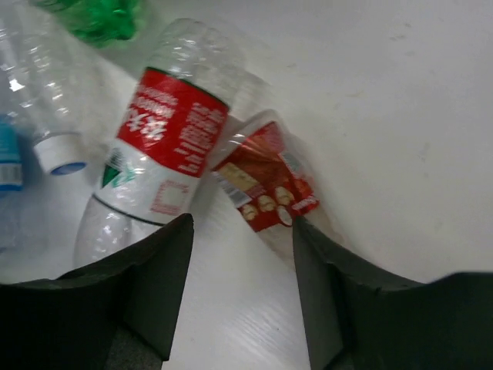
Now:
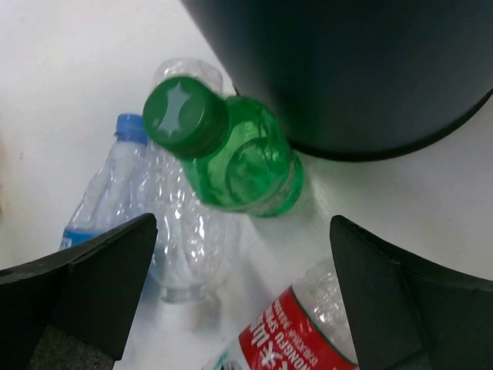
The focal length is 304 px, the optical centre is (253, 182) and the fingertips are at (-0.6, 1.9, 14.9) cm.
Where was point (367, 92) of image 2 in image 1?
out of view
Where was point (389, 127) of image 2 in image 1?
out of view
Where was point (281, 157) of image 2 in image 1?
out of view
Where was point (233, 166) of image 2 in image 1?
out of view
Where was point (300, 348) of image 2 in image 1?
[164, 99]
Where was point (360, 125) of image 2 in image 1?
out of view
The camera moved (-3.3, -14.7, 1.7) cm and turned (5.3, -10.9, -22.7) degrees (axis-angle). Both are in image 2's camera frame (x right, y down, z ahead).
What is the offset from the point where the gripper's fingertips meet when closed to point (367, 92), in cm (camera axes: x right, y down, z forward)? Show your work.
Same point in image 1: out of view, so can't triangulate
Depth by eye: about 15.2 cm
Right of the camera = (x - centre x) * depth / focal length = (367 - 253) * 15.2 / 304 = 5.7 cm
Down from the camera = (y - centre y) * depth / focal length = (92 - 182) * 15.2 / 304 = -4.5 cm
From the fingertips = (right, down, depth) - fingertips = (5.7, -4.5, 15.2) - (-0.6, 1.9, 14.9) = (6.3, -6.4, 0.3) cm
Would closing now pinch that exact spot? no
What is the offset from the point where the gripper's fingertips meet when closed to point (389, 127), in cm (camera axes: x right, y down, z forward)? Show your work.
Same point in image 1: out of view, so can't triangulate
Depth by eye: about 19.2 cm
Right of the camera = (x - centre x) * depth / focal length = (389 - 253) * 19.2 / 304 = 8.6 cm
Down from the camera = (y - centre y) * depth / focal length = (127 - 182) * 19.2 / 304 = -3.5 cm
From the fingertips = (right, down, depth) - fingertips = (8.6, -3.5, 19.2) - (-0.6, 1.9, 14.9) = (9.2, -5.4, 4.3) cm
Would closing now pinch that exact spot? no
